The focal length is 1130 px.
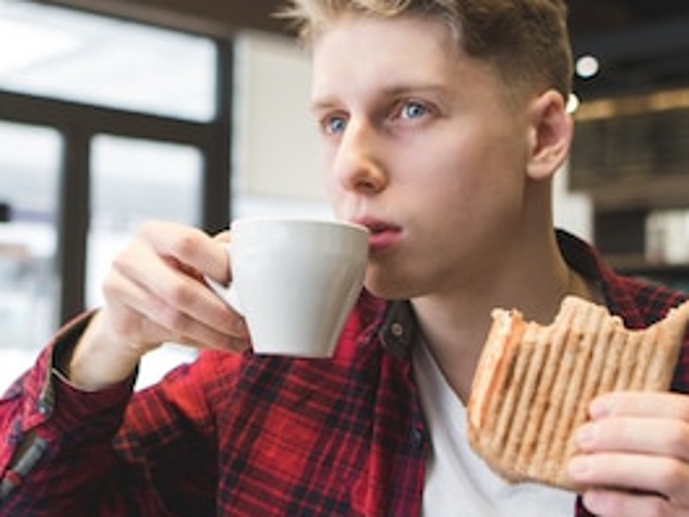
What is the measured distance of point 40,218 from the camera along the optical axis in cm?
576

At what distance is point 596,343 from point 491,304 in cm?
42

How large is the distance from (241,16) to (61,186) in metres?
1.41

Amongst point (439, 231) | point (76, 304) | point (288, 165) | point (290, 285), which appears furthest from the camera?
point (288, 165)

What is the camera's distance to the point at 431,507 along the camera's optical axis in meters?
1.15

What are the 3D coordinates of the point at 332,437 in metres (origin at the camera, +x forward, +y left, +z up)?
(1.22, 0.01, -0.19)

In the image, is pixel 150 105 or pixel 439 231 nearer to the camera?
pixel 439 231

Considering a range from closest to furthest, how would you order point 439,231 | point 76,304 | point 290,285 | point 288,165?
point 290,285, point 439,231, point 76,304, point 288,165

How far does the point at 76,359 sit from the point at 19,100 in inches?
185

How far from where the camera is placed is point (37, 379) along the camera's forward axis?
1.17 metres

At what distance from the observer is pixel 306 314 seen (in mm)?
860

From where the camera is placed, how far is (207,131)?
641 cm

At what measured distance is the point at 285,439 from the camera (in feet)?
4.09

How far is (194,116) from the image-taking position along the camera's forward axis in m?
6.39

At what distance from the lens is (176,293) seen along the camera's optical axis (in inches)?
37.8

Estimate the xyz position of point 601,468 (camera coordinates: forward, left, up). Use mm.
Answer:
(732, -162, -133)

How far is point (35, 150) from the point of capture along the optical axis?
5.70 m

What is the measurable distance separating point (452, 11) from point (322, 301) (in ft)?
1.28

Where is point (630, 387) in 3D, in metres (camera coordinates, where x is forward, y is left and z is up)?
(0.80, -0.20, -0.09)

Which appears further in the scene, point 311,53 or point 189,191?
point 189,191

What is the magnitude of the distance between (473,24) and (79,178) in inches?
195

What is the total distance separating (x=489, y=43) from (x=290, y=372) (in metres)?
0.43

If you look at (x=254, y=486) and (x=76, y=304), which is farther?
(x=76, y=304)
